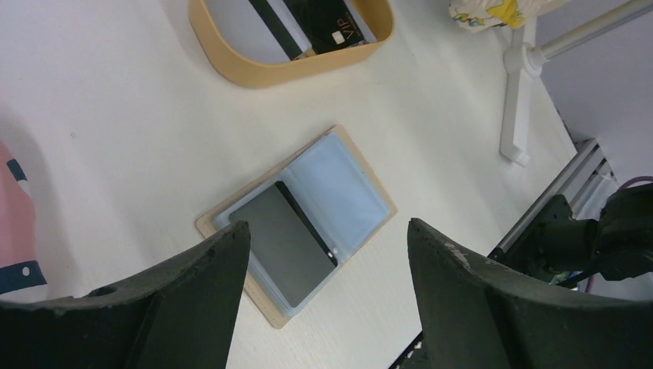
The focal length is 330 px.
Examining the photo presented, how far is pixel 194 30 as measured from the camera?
0.891 ft

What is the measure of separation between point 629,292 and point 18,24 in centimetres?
79.6

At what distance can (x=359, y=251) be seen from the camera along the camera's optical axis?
30.5 centimetres

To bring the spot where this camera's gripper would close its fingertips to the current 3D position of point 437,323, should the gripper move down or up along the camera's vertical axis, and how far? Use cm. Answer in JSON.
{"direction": "down", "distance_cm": 2.6}

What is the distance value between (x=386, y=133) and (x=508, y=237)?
0.215 metres

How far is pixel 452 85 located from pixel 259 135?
27.7cm

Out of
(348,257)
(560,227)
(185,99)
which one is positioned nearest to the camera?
(185,99)

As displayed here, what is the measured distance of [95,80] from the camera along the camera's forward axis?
0.229m

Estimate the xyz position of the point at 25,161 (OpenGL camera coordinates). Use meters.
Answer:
(-0.187, 0.015, -0.201)

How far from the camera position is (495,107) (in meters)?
0.467

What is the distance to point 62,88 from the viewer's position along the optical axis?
218 mm

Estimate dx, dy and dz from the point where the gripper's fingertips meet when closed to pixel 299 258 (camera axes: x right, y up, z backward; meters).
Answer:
(-0.024, -0.039, -0.111)

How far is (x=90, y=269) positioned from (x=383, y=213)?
0.229 m

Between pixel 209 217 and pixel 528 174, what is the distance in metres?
0.440

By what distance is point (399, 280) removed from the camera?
320mm

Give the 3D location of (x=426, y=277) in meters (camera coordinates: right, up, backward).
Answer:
(0.034, -0.032, -0.117)

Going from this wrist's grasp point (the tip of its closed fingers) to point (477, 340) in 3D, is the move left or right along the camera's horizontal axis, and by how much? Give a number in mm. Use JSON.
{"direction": "right", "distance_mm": 36}

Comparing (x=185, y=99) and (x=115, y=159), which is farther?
(x=185, y=99)

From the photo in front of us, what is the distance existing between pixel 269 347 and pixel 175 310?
19.4 centimetres

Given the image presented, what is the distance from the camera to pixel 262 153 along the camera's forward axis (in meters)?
0.279

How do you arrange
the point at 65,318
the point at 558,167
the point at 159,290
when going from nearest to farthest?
the point at 65,318 < the point at 159,290 < the point at 558,167

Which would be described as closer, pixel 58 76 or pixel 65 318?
pixel 65 318

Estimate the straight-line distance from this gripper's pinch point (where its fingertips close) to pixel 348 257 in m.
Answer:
0.148

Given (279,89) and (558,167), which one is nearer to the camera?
(279,89)

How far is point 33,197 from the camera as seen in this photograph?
19.9 centimetres

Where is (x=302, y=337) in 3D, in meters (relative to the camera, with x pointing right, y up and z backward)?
(-0.023, -0.120, -0.262)

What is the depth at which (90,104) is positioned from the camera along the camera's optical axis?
22.4 centimetres
